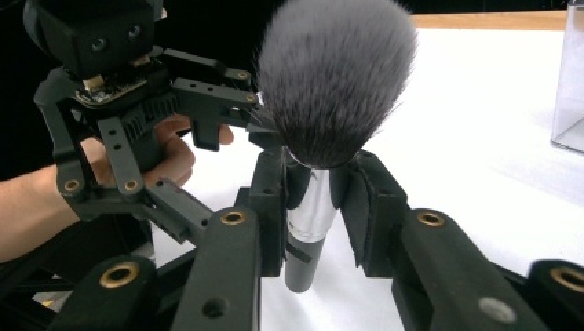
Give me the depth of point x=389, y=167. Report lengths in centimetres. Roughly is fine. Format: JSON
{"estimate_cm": 27}

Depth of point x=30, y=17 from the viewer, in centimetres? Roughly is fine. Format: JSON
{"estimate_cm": 13}

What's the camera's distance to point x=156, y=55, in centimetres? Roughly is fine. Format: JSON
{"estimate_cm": 18}

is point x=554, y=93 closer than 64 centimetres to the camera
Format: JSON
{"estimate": true}

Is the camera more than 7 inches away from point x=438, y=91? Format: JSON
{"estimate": true}

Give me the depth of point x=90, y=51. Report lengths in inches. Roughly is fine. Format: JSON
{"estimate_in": 5}

